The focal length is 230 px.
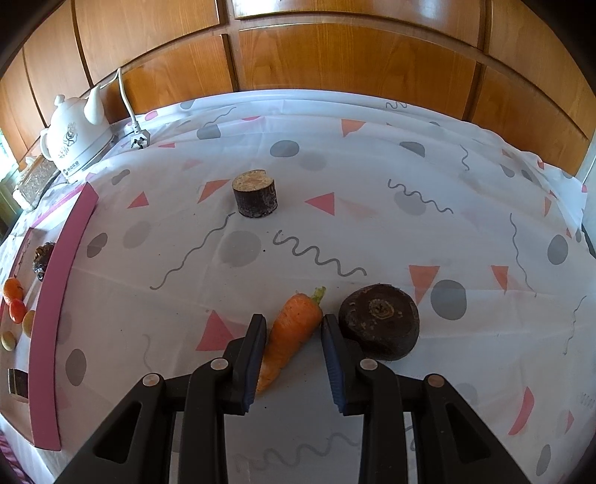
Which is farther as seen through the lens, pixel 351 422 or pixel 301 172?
pixel 301 172

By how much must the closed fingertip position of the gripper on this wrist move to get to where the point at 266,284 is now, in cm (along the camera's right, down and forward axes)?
(-1.8, -2.1, 1.2)

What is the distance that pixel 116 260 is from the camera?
0.15 m

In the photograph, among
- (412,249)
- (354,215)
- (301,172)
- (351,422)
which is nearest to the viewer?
(351,422)

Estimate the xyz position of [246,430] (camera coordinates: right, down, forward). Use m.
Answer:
(-0.024, 0.088, 0.092)

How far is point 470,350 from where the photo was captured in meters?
0.10

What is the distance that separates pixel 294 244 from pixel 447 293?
112 mm

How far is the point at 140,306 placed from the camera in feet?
0.43

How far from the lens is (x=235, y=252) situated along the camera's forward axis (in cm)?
15.6

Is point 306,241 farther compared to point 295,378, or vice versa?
point 306,241

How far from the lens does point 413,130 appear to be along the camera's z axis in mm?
240

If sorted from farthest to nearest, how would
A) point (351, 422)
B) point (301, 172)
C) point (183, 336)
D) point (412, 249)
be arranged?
point (301, 172), point (412, 249), point (183, 336), point (351, 422)

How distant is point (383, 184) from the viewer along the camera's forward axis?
0.19m

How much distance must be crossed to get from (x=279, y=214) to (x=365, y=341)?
0.11 metres

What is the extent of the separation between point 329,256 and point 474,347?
0.392ft

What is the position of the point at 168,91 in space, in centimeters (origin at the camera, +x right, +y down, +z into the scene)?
(-23.4, -31.6, 29.5)

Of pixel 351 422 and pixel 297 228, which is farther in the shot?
pixel 297 228

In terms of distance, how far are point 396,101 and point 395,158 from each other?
6.12 inches

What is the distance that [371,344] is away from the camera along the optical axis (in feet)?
0.33

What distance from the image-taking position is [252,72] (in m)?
0.27

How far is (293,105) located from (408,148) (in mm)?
169

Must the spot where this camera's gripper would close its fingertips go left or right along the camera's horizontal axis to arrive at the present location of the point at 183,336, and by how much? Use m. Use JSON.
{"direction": "left", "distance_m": 0.067}

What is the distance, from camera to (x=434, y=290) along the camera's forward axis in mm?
131

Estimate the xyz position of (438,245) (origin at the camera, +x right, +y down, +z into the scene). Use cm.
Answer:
(11.2, -1.0, 15.0)

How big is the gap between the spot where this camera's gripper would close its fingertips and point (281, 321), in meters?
0.02

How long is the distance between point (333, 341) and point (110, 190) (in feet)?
1.00

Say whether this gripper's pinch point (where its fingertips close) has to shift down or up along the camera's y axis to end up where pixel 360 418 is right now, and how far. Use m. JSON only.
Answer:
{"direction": "down", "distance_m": 0.046}
